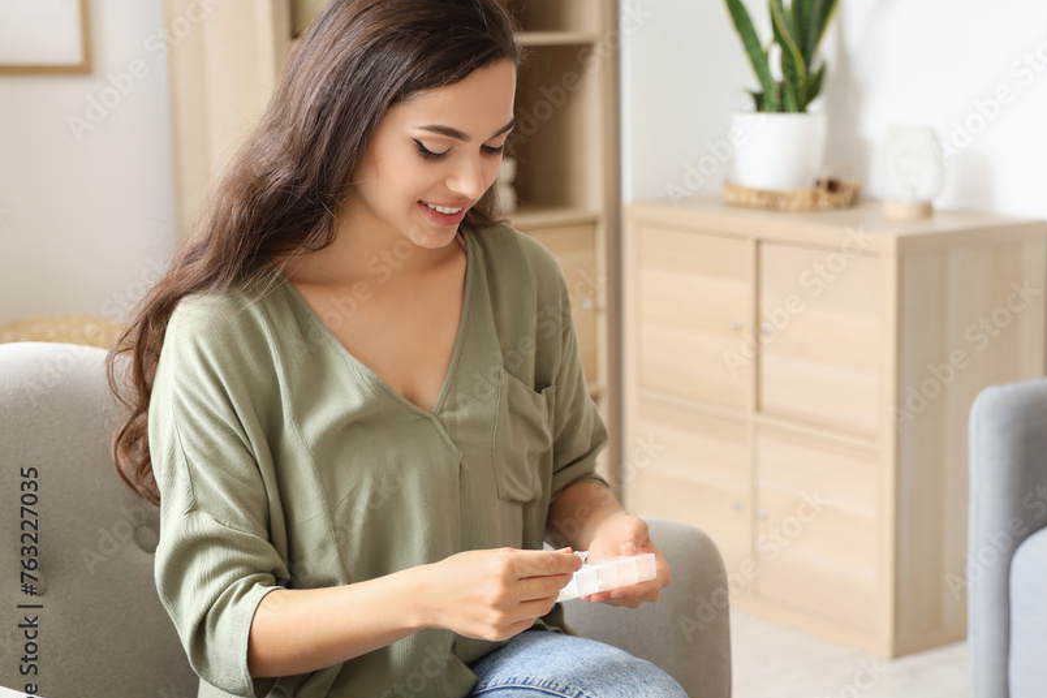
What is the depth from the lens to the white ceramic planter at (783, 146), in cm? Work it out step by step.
Edges: (732, 150), (824, 150)
Physical span parallel to the image plane ≈ 21.1 cm
Apparent span = 824 − 732 = 92 px
Focal length ≈ 1370 px
Distance from the camera = focal length × physical span / apparent span = 1370 × 21.1 / 92 = 314.2 cm
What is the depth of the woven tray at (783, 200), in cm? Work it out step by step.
Edges: (723, 197), (860, 192)
Physical span parallel to the image plane ≈ 31.2 cm
Apparent span = √((860 − 723)² + (197 − 192)²) = 137 px
Distance from the camera = focal length × physical span / apparent span = 1370 × 31.2 / 137 = 312.0 cm
